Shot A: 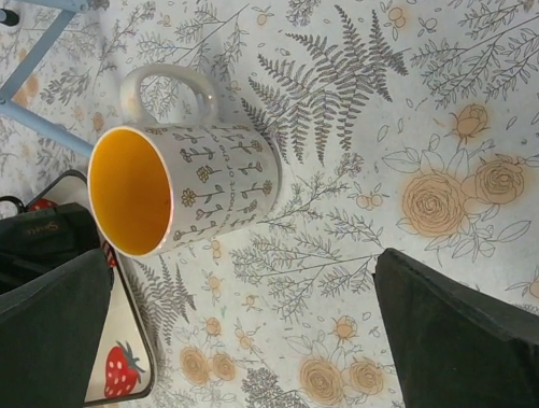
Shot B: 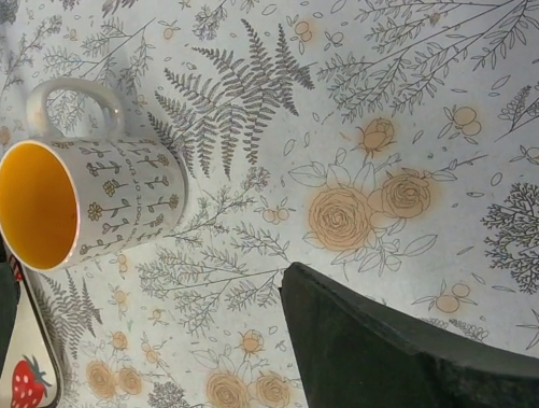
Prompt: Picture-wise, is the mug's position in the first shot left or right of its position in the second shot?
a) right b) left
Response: a) right

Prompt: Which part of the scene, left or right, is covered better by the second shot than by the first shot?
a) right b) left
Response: a) right

